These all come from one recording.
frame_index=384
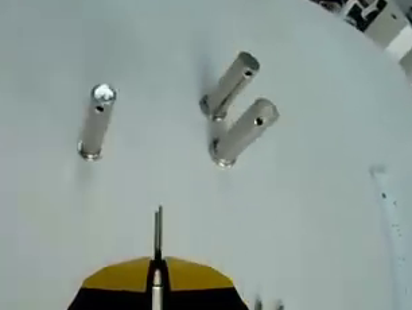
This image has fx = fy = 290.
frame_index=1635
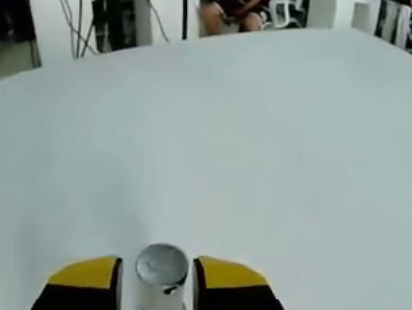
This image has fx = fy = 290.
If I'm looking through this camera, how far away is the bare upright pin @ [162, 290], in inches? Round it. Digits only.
4
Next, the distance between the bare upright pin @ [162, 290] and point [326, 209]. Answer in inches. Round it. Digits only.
6
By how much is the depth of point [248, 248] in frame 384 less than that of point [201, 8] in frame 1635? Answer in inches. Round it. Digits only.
70
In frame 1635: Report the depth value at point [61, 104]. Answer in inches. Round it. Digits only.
12
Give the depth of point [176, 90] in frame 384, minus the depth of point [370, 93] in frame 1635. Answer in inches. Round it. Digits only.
-5
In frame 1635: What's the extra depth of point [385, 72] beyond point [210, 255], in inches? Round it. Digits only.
12
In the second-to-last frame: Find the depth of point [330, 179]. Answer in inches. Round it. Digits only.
11
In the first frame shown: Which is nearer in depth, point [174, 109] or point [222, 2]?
point [174, 109]
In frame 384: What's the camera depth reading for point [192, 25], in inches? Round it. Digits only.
12
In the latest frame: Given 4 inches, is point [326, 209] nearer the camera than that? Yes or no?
no
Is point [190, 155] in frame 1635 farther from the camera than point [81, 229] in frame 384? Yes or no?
yes
